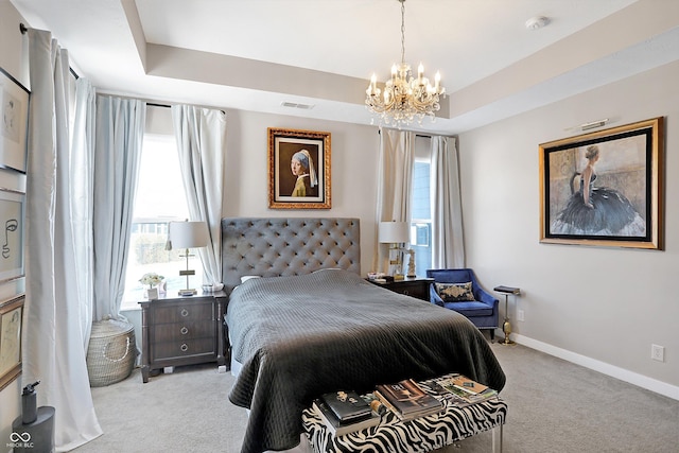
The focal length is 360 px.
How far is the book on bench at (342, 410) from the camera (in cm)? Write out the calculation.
Endpoints: (324, 405), (370, 405)
Actual size ≈ 23.5 cm
Size in the image = 370 - 324 = 46 px
Distance from the camera = focal length * actual size / size in the image = 360 * 23.5 / 46 = 183.9 cm
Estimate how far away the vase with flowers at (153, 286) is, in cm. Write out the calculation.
Endpoints: (151, 272), (151, 300)
Actual size ≈ 26.7 cm
Size in the image = 300 - 272 = 28 px
Distance from the camera = focal length * actual size / size in the image = 360 * 26.7 / 28 = 343.3 cm
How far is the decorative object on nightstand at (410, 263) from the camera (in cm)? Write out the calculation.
Endpoints: (411, 248), (411, 278)
Actual size ≈ 37.7 cm
Size in the image = 278 - 248 = 30 px
Distance from the camera = focal length * actual size / size in the image = 360 * 37.7 / 30 = 452.4 cm
